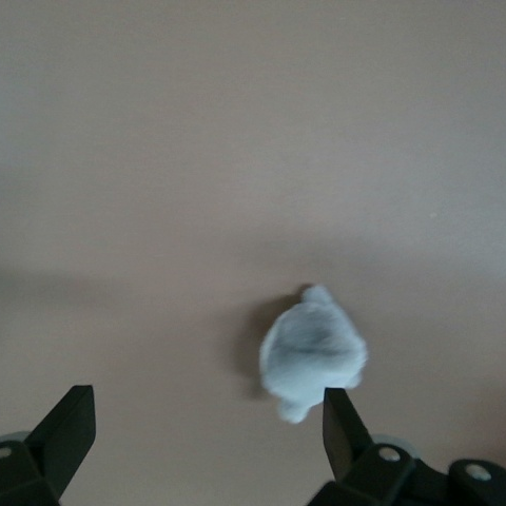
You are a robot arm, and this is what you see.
- what sideways move puts the gripper in line with the fuzzy grey plush toy at (313, 350), in inches? Leave out the unit. Count left as positive.
= -2.9
- What's the approach distance from the fingertips to the fuzzy grey plush toy at (313, 350), in inches? Leave out the unit.
= 6.3
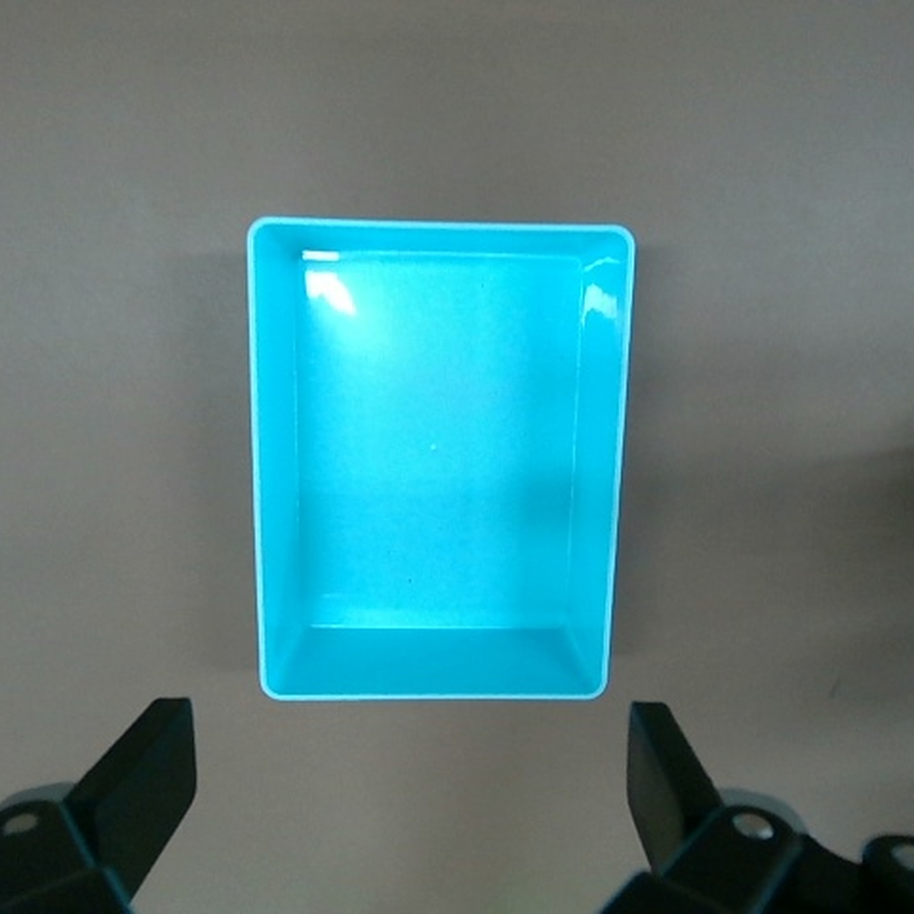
- What's the approach distance from the fingertips to the blue container at (440, 362), in inches? Leave out the unit.
= 16.4
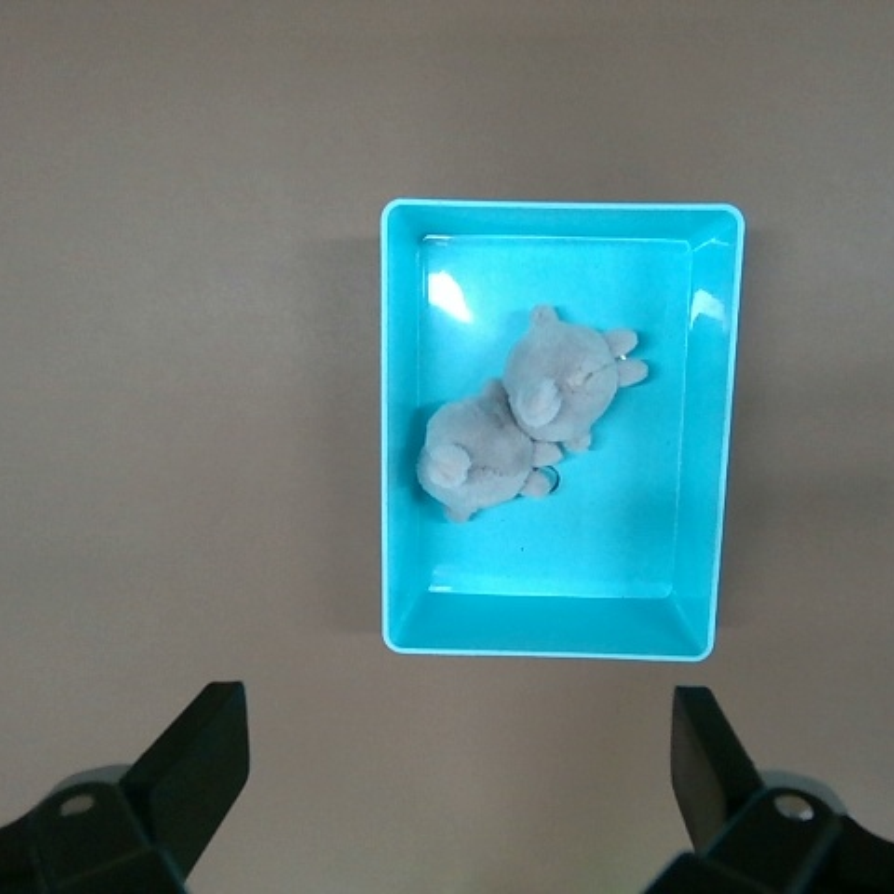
- What's the approach distance from the fingertips to the plush toy at (567, 371), in inches? Leave out the unit.
= 14.3
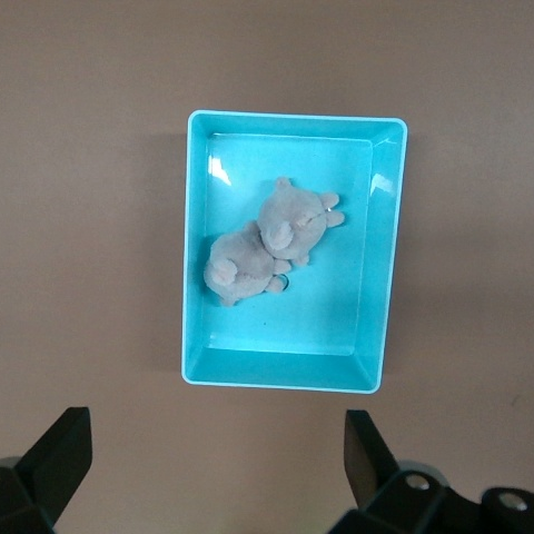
- What's the approach distance from the fingertips to the plush toy at (294, 216), in inches? Leave out the unit.
= 14.1
